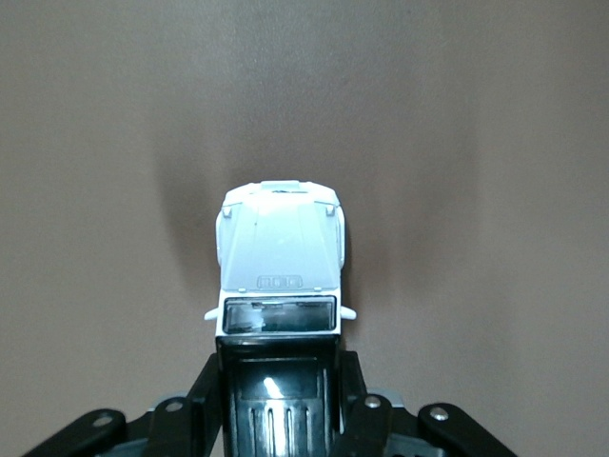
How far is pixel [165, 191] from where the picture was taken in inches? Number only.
6.6
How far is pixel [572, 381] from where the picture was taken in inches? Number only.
7.0
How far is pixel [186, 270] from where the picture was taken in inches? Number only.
6.8
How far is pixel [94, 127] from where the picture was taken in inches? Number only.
6.4
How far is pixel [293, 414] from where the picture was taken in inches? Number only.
5.2
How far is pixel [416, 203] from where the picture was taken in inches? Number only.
6.5
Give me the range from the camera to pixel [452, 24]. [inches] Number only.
6.0
